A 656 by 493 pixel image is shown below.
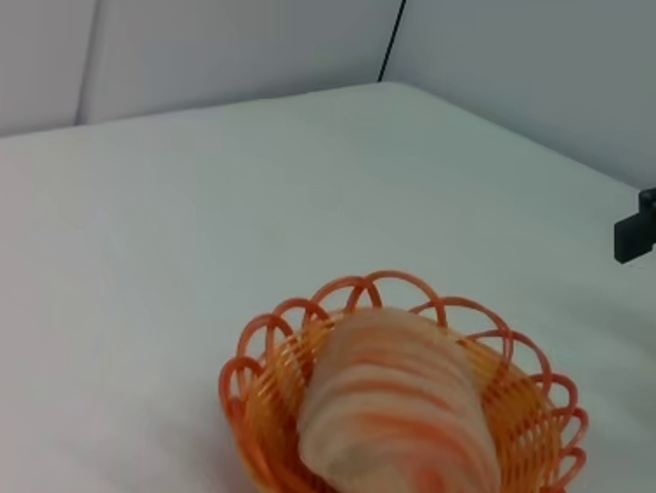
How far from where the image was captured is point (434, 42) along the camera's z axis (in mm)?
917

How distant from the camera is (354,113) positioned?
812 millimetres

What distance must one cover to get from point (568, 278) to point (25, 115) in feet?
1.052

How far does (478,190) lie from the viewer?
735mm

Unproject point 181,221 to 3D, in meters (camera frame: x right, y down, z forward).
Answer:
(-0.074, -0.012, 0.542)

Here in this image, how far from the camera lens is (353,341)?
34.9 centimetres

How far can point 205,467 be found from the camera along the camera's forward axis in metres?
0.365

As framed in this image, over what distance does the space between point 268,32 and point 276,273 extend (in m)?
0.281

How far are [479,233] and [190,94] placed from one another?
20.9 cm

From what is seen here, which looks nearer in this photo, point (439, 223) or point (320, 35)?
point (439, 223)

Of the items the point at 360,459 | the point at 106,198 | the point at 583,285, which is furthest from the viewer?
the point at 583,285

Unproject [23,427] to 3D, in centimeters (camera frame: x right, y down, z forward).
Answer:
(-10.0, 6.0, 35.8)

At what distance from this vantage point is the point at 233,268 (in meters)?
0.512

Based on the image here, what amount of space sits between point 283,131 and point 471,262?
18.1 cm

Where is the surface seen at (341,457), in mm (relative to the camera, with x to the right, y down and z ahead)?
(4, 62, 306)

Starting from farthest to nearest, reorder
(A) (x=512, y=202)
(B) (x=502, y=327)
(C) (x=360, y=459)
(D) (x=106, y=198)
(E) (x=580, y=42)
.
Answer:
(E) (x=580, y=42) → (A) (x=512, y=202) → (D) (x=106, y=198) → (B) (x=502, y=327) → (C) (x=360, y=459)

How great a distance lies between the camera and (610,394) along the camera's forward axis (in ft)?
1.661

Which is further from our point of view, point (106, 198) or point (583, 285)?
point (583, 285)

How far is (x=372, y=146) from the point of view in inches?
29.59

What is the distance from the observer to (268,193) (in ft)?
2.003

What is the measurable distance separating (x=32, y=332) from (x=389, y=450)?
171 mm

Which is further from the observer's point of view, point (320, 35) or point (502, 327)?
point (320, 35)

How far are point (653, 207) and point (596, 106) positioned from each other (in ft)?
1.432
